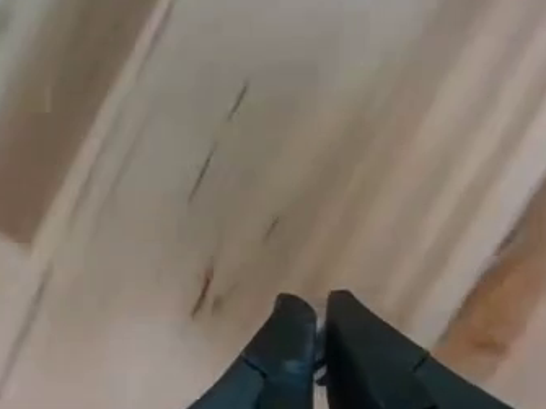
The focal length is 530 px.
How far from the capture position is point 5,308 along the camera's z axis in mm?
113

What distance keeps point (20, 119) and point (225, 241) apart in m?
0.049

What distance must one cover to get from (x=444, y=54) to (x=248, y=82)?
0.040 metres

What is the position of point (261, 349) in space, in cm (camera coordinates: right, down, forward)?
(-0.2, 2.1, 7.6)

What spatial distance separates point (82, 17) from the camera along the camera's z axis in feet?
0.346

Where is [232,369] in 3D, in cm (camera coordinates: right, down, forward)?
(-0.6, 2.2, 7.1)

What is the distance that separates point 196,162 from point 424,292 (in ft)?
0.188

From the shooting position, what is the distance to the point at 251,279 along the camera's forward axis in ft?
0.374

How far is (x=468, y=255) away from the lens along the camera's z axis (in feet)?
0.378

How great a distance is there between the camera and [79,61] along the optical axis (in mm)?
107

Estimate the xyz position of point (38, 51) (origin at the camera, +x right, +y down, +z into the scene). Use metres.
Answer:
(-0.047, -0.031, 0.106)

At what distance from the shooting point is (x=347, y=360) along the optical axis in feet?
0.255

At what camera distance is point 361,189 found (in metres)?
0.112

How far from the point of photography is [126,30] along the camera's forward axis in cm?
10.6

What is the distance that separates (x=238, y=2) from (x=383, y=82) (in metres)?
0.033

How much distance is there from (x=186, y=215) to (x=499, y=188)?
0.067m

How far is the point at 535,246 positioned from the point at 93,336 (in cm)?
9.9

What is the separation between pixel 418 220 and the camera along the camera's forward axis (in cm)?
11.4
